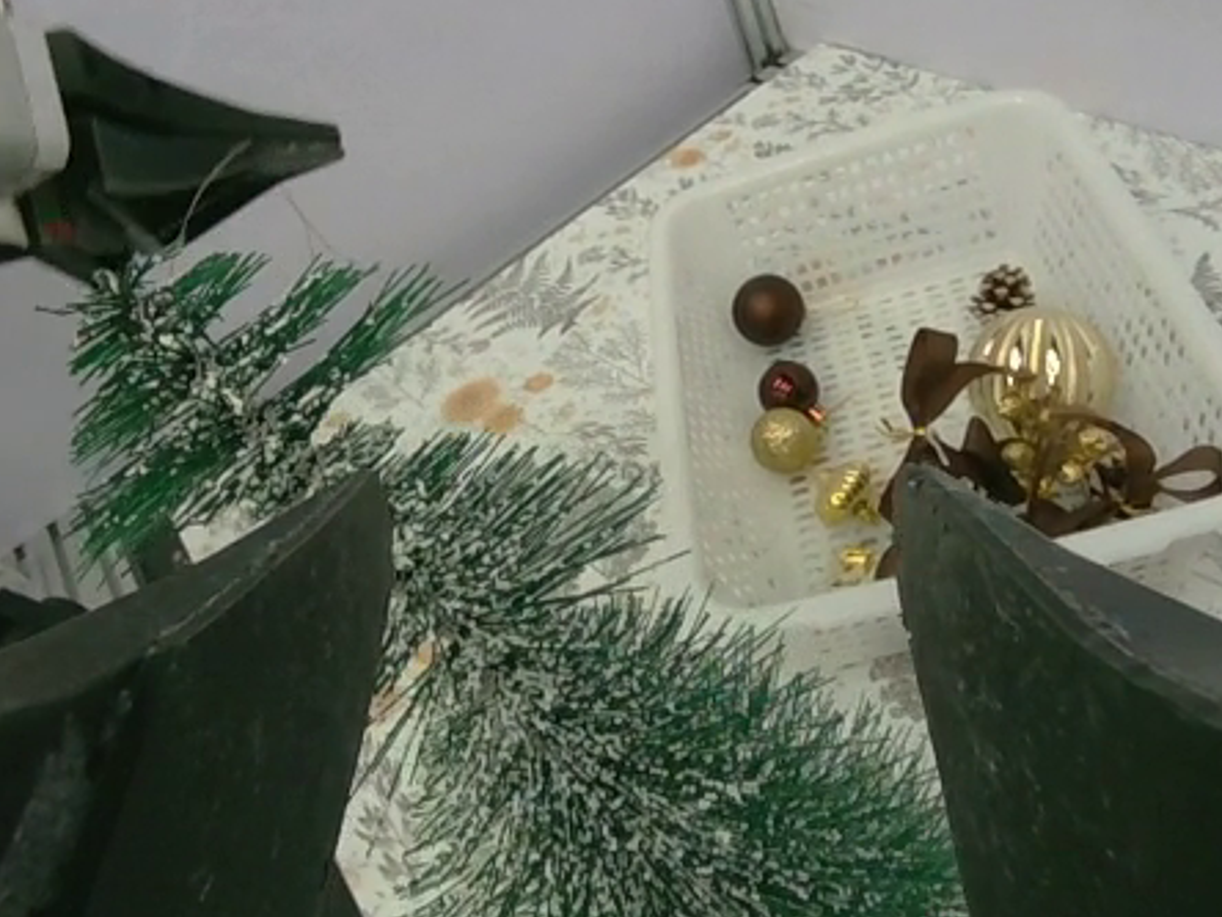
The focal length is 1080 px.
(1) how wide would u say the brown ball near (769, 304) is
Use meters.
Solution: Maybe 0.044 m.
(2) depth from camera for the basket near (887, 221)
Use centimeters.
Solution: 71.2 cm.
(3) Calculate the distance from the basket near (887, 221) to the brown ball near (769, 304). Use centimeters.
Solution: My estimate is 10.0 cm.
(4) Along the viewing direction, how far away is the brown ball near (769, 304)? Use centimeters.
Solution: It's roughly 69.3 cm from the lens.
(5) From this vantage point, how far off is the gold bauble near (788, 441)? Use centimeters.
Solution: Close to 61.9 cm.
